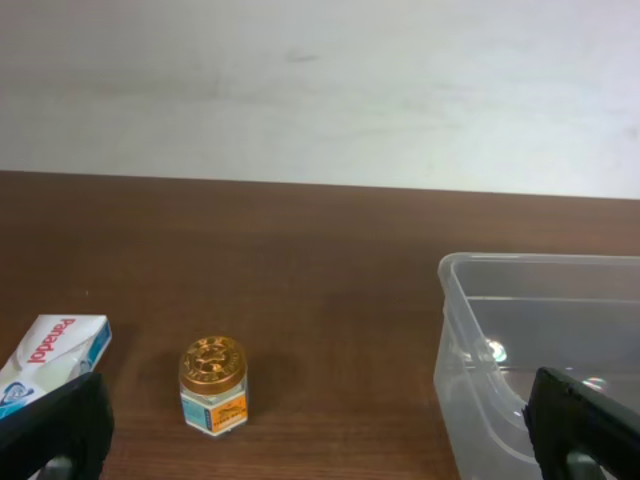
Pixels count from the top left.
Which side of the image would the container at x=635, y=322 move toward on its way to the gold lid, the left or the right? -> left
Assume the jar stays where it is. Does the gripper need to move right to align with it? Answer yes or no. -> no
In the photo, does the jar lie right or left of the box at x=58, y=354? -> right
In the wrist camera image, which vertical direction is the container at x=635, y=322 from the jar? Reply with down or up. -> up
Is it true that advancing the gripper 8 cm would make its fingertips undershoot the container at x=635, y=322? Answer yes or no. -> yes
